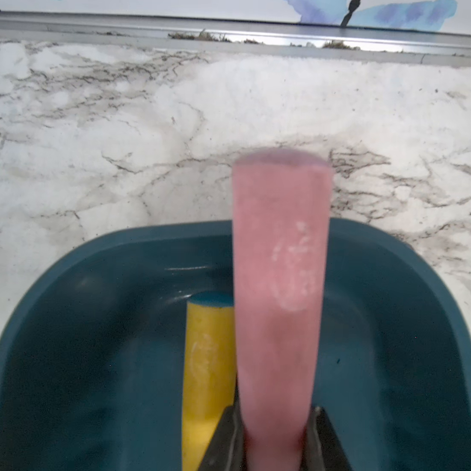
Is the yellow handle at (207, 359) located at the right of the gripper, in this picture? Reply YES or NO. Answer: NO
How far should the end effector advance along its axis to be level with the yellow handle at (207, 359)? Give it in inches. Round it. Answer: 1 inch
